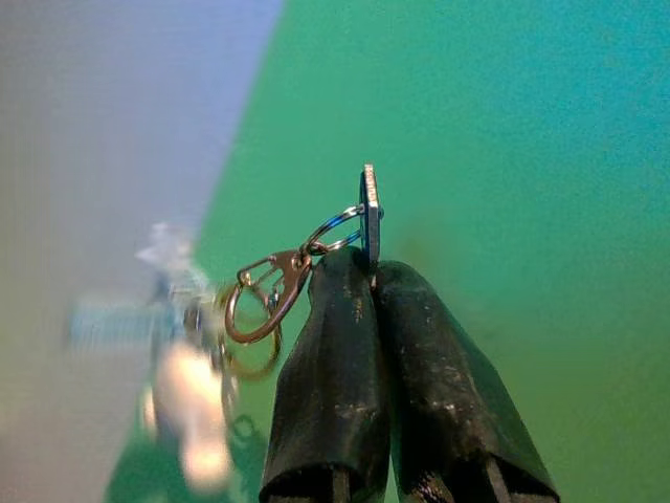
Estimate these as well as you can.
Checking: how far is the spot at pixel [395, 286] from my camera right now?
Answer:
80 mm
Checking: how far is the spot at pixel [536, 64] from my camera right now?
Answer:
128 mm
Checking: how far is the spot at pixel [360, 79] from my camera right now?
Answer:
170 mm
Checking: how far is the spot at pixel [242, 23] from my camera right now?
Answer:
227 mm
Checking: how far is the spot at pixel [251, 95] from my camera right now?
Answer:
218 mm
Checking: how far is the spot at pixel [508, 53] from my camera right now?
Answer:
133 mm
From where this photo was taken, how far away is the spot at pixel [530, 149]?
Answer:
128 mm
